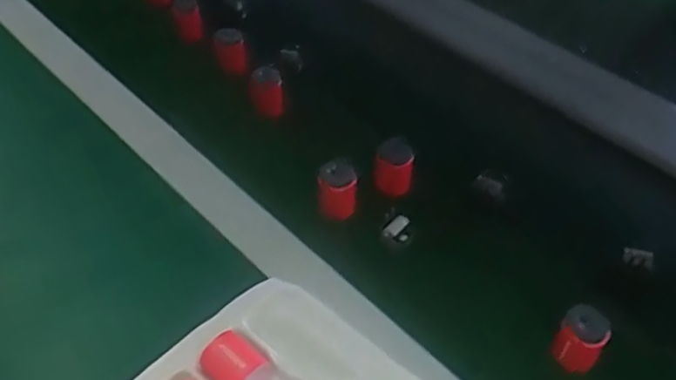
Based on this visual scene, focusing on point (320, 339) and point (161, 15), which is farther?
point (161, 15)

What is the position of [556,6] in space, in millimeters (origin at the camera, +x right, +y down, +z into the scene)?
(374, -314, 1151)

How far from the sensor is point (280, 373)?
43.9 cm

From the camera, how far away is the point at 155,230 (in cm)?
62.3

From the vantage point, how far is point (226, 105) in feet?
2.38

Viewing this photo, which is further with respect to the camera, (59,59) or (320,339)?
(59,59)

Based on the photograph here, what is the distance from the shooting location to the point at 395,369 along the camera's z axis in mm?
426

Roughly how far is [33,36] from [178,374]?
0.52m

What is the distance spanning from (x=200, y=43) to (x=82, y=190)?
22.7 centimetres

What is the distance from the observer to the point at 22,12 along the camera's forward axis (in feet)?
2.54

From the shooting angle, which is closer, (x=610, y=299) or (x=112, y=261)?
(x=610, y=299)

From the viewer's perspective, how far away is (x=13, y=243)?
57.0 cm

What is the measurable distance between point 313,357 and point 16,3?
585 mm

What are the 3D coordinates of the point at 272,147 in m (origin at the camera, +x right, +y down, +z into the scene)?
(-0.070, -0.045, 0.712)

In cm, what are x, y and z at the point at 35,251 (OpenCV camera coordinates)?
(-26.1, 5.3, 57.9)

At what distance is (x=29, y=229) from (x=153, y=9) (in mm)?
299

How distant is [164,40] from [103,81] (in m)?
0.08

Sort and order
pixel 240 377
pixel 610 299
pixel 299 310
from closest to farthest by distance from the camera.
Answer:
1. pixel 240 377
2. pixel 299 310
3. pixel 610 299

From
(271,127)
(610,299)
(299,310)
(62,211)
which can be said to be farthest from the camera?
(271,127)

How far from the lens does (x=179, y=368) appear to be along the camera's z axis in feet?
1.41

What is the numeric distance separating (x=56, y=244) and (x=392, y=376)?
333 mm

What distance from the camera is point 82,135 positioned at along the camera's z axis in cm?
61.9

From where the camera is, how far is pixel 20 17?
0.78 m
